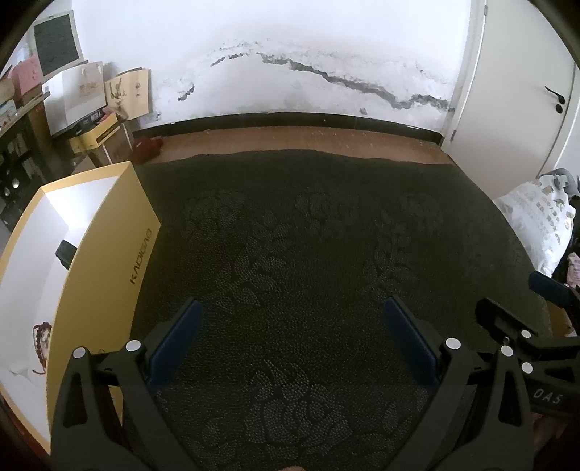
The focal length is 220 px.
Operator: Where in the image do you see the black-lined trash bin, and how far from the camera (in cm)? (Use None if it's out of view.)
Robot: None
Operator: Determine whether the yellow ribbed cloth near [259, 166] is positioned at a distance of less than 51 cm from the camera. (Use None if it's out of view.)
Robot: None
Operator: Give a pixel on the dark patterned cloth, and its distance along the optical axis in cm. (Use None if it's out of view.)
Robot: [308, 236], 27.2 cm
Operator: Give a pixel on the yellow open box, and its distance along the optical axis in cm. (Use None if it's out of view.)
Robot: [105, 254], 15.1 cm
